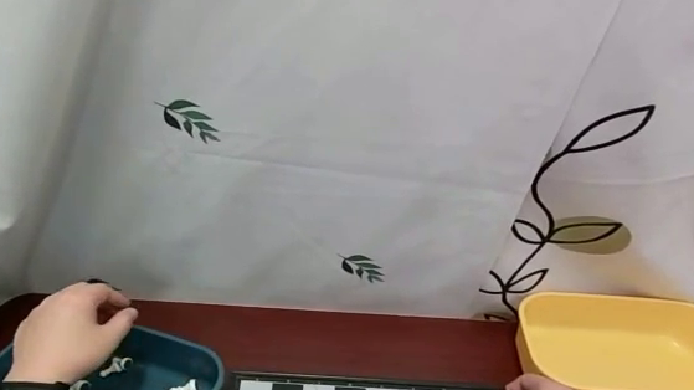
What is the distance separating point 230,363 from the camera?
0.650 metres

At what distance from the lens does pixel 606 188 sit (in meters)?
0.632

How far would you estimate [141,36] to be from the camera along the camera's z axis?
0.525 meters

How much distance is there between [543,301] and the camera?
0.697 metres

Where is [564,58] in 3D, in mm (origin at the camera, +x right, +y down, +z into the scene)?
(185, -126, 542)

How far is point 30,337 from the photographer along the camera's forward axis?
1.561 feet

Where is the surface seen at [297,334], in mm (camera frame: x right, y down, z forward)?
(-66, 206, 743)

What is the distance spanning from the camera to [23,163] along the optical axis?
52.7 cm

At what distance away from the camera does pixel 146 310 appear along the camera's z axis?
0.771 m

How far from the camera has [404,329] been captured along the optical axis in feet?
2.533

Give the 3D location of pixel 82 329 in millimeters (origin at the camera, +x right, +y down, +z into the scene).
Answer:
(-238, 133, 484)

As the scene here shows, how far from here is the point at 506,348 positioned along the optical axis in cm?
72.9
